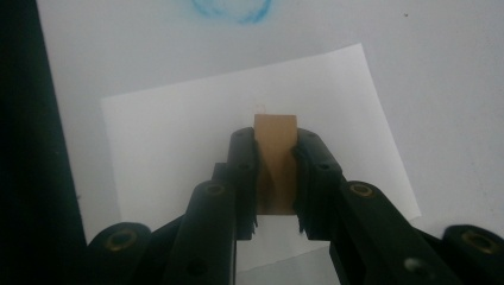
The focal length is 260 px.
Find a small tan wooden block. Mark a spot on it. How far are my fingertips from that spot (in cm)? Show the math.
Where the fingertips would meet: at (272, 157), depth ~ 11.2 cm
Small tan wooden block: at (275, 127), depth ~ 10.2 cm
Forward = object depth - fingertip depth = 10.2 - 11.2 = -1.0 cm
Right of the fingertips ~ 0.0 cm
Down from the fingertips ~ -1.2 cm
Total distance = sqrt(forward**2 + right**2 + down**2) = sqrt((-1.0)**2 + 0.0**2 + (-1.2)**2) = 1.6 cm
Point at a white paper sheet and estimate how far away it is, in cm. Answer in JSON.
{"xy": [172, 122], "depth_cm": 13.6}
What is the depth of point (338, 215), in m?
0.074
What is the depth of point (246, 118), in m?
0.140
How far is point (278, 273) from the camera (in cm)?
12.8
